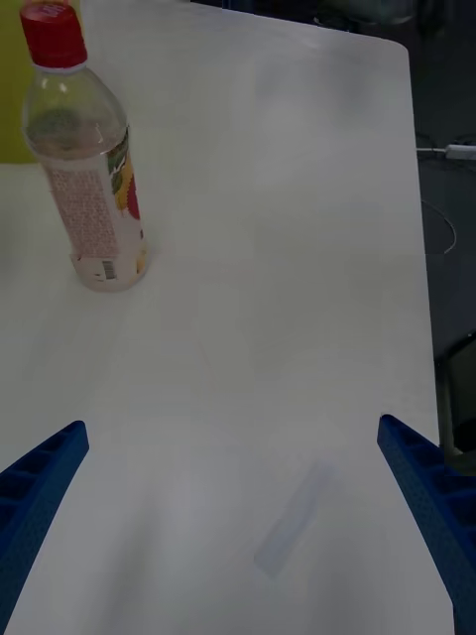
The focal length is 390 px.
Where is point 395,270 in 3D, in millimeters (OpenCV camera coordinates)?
(166, -51, 406)

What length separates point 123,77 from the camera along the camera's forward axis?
1.881 feet

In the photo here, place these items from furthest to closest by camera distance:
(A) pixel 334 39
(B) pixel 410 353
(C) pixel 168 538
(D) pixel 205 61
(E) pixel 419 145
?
(E) pixel 419 145 > (A) pixel 334 39 > (D) pixel 205 61 > (B) pixel 410 353 > (C) pixel 168 538

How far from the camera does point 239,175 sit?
470 mm

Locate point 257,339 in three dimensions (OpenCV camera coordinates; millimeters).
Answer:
(18, 18, 348)

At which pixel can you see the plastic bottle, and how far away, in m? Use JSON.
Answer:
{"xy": [88, 158], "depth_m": 0.252}

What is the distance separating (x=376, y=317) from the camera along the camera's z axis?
37.2 centimetres

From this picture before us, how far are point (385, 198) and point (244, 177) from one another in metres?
0.172

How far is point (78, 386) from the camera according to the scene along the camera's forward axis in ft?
1.025

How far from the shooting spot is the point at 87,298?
1.176 feet

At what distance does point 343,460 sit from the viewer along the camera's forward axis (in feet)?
0.976

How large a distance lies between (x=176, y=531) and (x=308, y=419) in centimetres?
12.8

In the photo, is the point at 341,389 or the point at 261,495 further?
the point at 341,389

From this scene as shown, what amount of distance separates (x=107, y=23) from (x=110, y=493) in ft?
2.484

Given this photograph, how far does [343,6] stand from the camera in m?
2.021

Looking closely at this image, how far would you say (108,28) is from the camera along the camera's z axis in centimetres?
65.7

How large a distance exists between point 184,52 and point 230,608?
73.6 cm

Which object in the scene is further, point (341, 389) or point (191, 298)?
point (191, 298)
